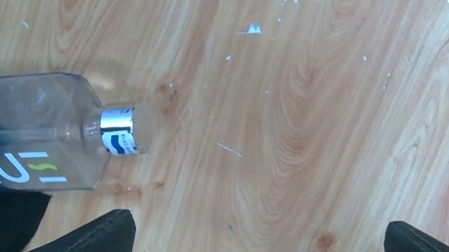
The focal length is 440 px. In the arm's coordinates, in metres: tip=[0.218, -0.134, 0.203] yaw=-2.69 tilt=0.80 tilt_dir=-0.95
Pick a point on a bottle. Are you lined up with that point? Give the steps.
Bottle: pixel (7, 134)
Spot straight below the gripper: (303, 173)
Offset right in the picture ≈ -0.168 m
Offset up in the picture ≈ 0.028 m
Picture right, in the arm's axes = (cos(yaw), sin(yaw)) = (cos(-2.69), sin(-2.69)) = (-0.900, -0.436)
Picture up, in the arm's axes = (-sin(yaw), cos(yaw)) = (0.436, -0.900)
Move = offset right × picture right + offset up × picture up = -0.168 × (-0.900, -0.436) + 0.028 × (0.436, -0.900) = (0.163, 0.048) m
Goal = tip + move = (0.218, -0.134) + (0.163, 0.048) = (0.381, -0.086) m
Length of the move = √(0.163² + 0.048²) = 0.170 m
Lined up (within 0.02 m)? 0.170 ≥ 0.02, so no
